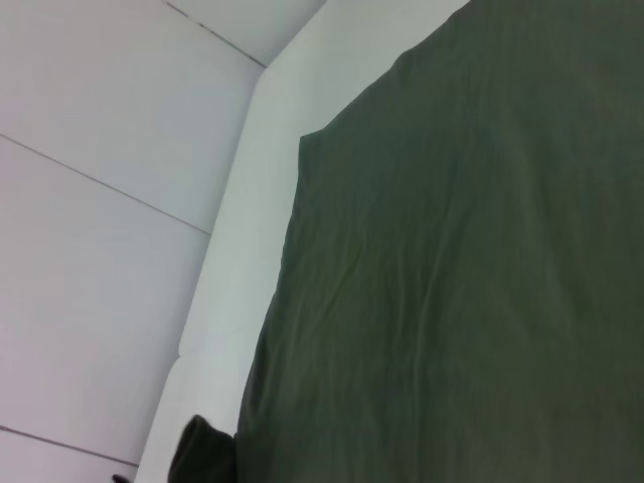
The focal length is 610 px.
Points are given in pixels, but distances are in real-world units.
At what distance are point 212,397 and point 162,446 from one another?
0.141 metres

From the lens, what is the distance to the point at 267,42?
3.857 ft

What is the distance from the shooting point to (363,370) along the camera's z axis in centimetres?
50.0

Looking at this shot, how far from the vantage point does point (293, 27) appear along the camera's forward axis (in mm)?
1133

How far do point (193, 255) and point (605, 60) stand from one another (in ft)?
2.489

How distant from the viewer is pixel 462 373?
0.406 m

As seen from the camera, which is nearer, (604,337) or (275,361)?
(604,337)

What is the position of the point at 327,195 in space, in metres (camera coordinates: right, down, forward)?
(-0.001, -0.057, 0.708)

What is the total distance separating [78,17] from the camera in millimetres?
1030

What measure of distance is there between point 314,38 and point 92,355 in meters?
0.615

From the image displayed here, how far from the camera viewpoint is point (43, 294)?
2.894 feet

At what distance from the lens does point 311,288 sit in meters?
0.641

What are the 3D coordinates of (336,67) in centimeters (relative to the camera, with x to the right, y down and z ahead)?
(1.2, -25.2, 87.2)

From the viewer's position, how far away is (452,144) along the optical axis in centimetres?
53.5

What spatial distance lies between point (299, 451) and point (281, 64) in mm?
805

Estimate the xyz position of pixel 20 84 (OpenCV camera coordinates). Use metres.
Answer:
(-0.472, -0.247, 0.946)

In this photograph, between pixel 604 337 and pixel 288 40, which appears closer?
pixel 604 337

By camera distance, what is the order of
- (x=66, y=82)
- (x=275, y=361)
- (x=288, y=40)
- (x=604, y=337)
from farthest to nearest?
1. (x=288, y=40)
2. (x=66, y=82)
3. (x=275, y=361)
4. (x=604, y=337)

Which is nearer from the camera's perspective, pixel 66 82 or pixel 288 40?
pixel 66 82

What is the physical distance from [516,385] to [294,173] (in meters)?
0.528

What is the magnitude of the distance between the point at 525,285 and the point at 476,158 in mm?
142

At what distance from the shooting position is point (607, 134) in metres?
0.391

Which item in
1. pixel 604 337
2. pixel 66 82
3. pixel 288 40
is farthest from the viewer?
pixel 288 40
